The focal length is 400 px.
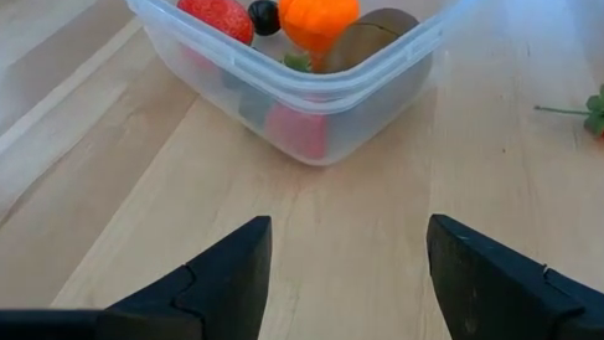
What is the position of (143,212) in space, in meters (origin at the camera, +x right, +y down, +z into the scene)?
(-0.075, 0.020, 0.190)

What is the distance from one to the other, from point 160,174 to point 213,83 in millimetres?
56

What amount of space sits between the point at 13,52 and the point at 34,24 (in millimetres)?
41

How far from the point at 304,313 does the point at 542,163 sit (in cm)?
14.4

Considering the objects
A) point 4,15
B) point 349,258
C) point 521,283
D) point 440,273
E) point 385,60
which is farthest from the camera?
point 4,15

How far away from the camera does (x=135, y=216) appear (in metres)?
0.189

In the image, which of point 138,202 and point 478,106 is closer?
point 138,202

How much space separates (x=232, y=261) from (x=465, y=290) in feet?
0.155

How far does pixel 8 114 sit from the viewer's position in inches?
9.55

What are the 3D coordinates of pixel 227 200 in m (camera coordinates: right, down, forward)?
(-0.036, 0.015, 0.194)

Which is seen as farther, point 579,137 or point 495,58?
point 495,58

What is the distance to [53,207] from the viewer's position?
194mm

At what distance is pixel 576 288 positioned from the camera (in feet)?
0.209

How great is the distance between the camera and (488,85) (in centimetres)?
24.6

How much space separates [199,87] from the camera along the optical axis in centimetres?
24.1

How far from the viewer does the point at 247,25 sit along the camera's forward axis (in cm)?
22.9

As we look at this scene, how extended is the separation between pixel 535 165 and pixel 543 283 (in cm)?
15.9

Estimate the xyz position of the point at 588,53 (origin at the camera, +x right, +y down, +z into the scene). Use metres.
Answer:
(0.194, -0.079, 0.265)

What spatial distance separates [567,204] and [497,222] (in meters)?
0.037

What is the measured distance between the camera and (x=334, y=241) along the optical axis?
0.177 metres

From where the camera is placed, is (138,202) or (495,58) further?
(495,58)

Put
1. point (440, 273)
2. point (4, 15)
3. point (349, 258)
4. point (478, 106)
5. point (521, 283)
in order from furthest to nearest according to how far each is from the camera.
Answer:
1. point (4, 15)
2. point (478, 106)
3. point (349, 258)
4. point (440, 273)
5. point (521, 283)

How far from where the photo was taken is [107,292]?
6.47 inches
